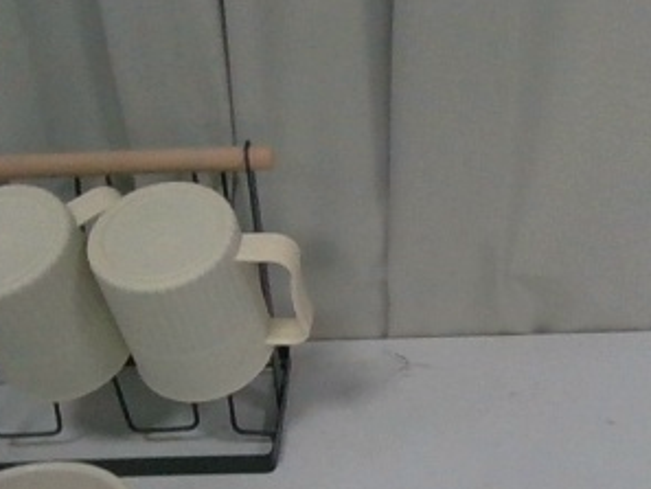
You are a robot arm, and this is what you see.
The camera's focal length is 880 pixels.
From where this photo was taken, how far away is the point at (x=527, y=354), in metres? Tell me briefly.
From where the picture was taken, the point at (x=527, y=354) is about 0.614 m away.
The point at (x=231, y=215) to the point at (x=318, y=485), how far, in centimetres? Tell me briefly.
The distance of the point at (x=231, y=215) from the point at (x=318, y=485) is about 16.7 cm.
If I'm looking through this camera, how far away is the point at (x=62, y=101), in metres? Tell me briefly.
The range from the camera to the point at (x=62, y=101) is 0.548 m.
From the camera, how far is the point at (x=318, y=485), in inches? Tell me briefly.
From the lens, the point at (x=318, y=485) is about 19.5 in away.
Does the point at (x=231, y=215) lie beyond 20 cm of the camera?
yes
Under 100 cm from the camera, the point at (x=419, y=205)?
yes
